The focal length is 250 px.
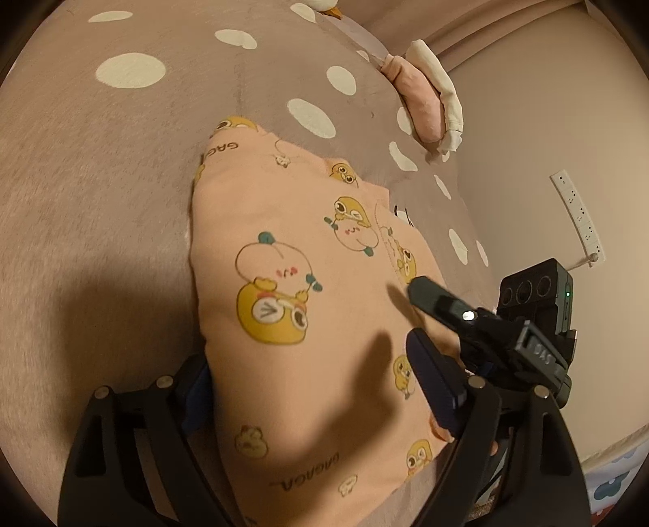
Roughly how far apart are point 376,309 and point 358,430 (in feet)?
0.21

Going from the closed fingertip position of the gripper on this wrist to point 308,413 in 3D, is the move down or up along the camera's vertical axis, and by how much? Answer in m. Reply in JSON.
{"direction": "down", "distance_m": 0.021}

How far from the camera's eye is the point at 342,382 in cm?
10.0

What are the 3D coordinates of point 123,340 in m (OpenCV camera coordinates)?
(-0.080, 0.030, 0.071)

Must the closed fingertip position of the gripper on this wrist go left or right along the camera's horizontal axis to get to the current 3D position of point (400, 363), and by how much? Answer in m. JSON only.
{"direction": "right", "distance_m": 0.043}

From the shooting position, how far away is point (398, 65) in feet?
1.24

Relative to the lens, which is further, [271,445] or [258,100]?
[258,100]

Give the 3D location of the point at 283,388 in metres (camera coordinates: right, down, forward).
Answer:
(-0.015, 0.044, 0.080)

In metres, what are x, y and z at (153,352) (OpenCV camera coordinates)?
(-0.069, 0.035, 0.078)

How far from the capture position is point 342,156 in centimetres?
24.6

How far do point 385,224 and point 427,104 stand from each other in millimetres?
426

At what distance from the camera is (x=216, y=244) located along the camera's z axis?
0.318ft

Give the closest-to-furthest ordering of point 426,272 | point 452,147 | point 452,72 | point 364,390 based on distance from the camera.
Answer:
point 364,390
point 426,272
point 452,147
point 452,72

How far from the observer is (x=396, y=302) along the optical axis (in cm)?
15.0

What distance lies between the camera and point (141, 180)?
9.9 cm

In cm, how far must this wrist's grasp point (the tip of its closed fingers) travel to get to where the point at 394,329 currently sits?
4.1

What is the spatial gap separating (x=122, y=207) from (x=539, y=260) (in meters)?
1.14

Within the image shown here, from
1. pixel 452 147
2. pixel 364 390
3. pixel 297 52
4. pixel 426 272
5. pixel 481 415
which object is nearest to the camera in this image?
pixel 481 415

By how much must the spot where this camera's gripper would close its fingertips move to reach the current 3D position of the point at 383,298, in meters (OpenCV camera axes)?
(0.035, -0.015, 0.013)

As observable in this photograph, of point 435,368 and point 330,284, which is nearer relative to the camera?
point 435,368

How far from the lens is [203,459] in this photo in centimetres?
7.0

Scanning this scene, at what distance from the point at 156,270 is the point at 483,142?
1309mm

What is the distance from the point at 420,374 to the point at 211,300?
91mm

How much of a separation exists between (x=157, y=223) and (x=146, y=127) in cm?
7.5

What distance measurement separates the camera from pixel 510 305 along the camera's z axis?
183 millimetres

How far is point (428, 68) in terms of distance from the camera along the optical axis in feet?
1.28
